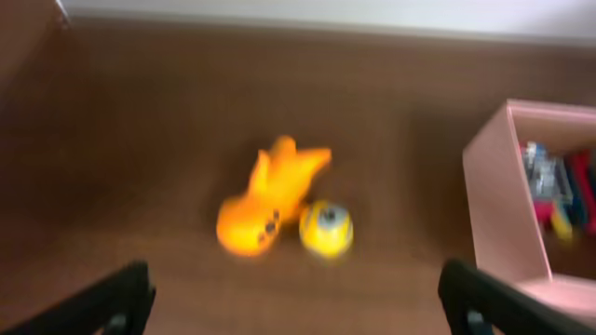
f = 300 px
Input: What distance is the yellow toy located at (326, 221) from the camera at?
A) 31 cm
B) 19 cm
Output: A
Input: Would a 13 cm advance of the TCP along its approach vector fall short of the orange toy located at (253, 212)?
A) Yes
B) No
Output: A
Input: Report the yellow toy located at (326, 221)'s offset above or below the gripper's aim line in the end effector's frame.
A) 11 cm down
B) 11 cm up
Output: A
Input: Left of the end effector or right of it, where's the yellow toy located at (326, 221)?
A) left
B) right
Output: B
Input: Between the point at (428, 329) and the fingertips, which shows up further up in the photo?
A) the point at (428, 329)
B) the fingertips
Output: B
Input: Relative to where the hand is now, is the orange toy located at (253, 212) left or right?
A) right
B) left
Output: B
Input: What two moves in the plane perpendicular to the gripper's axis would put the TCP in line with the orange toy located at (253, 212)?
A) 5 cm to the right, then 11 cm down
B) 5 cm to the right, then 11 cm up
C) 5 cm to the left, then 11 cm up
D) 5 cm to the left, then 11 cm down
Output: D
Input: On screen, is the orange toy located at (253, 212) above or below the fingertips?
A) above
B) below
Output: A
